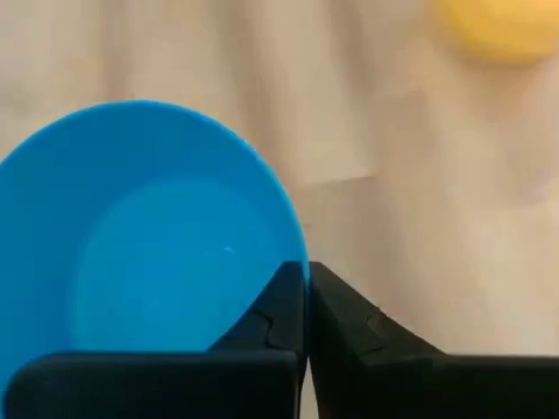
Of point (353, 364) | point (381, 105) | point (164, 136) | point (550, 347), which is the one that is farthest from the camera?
point (381, 105)

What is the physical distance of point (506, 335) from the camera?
19.4 cm

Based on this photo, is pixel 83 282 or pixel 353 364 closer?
pixel 353 364

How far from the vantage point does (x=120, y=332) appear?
0.140 metres

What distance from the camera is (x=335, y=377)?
0.070 metres

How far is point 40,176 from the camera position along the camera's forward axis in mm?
126

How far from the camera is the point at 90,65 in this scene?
236 millimetres

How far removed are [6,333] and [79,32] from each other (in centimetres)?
20.4

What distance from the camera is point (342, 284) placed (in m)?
0.090

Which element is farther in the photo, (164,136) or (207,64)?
(207,64)

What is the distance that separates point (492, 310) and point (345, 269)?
79 mm

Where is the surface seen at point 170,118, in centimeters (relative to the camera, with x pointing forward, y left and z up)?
(12.1, 3.5, 2.9)

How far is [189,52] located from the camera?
9.54 inches

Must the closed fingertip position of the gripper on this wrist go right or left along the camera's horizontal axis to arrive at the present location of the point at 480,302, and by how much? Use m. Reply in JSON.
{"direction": "right", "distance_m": 0.097}

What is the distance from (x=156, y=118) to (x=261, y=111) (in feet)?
0.382

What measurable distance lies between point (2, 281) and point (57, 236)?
22 millimetres

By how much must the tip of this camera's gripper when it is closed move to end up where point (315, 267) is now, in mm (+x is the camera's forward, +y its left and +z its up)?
(-8, -1, 4)

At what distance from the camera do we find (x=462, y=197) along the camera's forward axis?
0.715 ft

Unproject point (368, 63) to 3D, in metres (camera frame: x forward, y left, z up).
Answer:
(0.246, -0.057, 0.094)

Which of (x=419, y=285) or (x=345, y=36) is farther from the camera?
(x=345, y=36)

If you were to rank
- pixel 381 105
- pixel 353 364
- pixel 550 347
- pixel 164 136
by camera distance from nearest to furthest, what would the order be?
pixel 353 364 → pixel 164 136 → pixel 550 347 → pixel 381 105

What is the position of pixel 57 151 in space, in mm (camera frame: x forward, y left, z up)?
(124, 74, 19)

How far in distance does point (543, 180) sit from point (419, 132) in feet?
0.252

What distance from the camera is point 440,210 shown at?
0.704 ft

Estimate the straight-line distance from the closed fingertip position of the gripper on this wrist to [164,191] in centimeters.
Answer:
6.8

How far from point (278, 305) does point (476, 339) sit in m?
0.161

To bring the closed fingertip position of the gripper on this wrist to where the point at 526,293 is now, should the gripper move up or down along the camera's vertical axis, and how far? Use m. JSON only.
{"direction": "down", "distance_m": 0.026}
